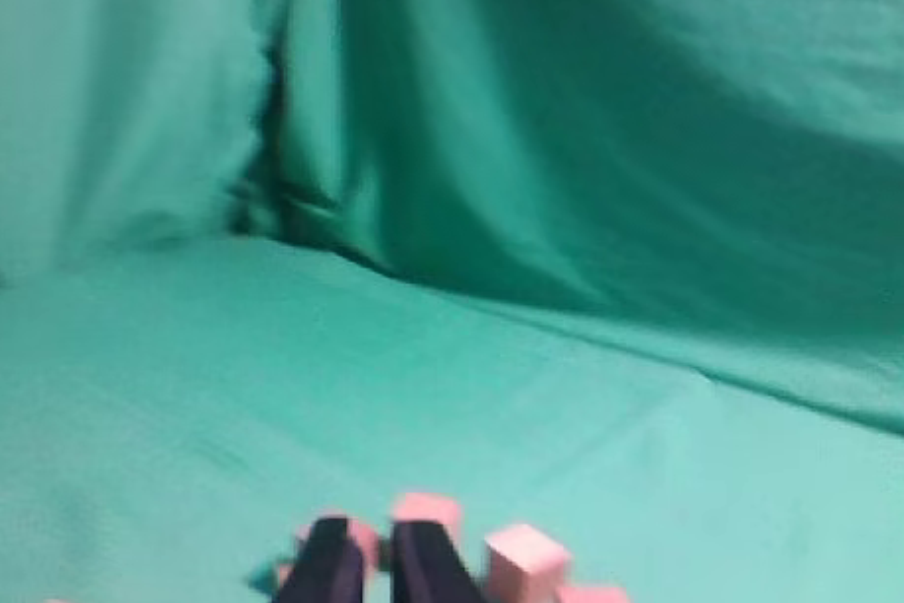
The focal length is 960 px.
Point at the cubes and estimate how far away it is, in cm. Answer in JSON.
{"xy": [526, 564], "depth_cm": 47.5}
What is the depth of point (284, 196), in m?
1.101
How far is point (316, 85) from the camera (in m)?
1.022
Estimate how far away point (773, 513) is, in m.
0.580
